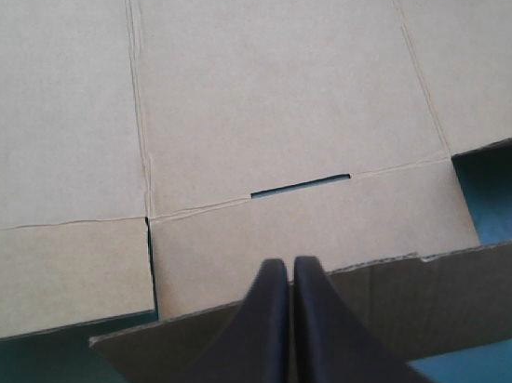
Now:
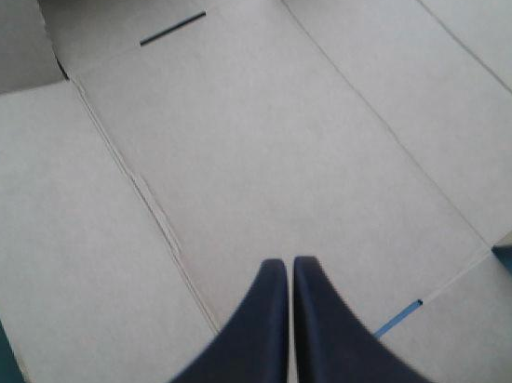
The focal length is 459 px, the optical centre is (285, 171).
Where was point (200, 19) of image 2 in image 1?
out of view
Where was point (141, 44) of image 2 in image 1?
out of view
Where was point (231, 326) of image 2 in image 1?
on the gripper
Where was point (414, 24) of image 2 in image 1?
out of view
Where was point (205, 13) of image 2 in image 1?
out of view
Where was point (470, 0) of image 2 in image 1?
out of view
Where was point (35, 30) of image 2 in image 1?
out of view
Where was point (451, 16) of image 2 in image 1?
out of view
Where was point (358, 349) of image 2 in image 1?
on the gripper
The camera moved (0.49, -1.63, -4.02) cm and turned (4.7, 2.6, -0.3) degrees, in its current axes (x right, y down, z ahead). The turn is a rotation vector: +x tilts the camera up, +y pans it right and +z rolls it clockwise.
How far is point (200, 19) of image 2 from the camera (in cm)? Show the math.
In image 1: out of view, so can't triangulate
Depth ~ 37.3 cm
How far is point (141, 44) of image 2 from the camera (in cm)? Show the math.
In image 1: out of view, so can't triangulate
Depth ~ 36.2 cm
